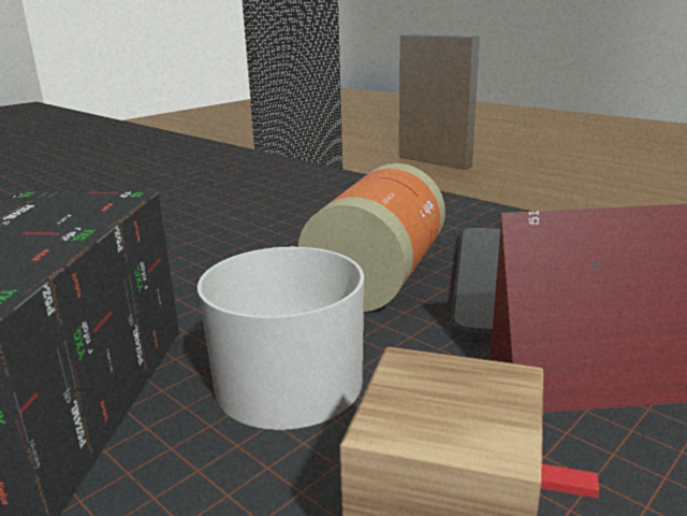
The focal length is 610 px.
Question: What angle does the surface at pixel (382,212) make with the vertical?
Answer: roughly 59°

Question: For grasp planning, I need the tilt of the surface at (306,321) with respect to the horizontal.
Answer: roughly 89°

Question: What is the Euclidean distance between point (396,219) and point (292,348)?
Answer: roughly 119 millimetres

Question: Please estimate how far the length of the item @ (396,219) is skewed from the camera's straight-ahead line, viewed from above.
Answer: roughly 23°

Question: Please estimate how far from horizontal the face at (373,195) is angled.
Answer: roughly 10°

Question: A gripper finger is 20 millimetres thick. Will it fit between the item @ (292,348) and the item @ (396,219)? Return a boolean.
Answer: true

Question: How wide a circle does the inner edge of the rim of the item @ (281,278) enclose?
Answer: roughly 69 millimetres

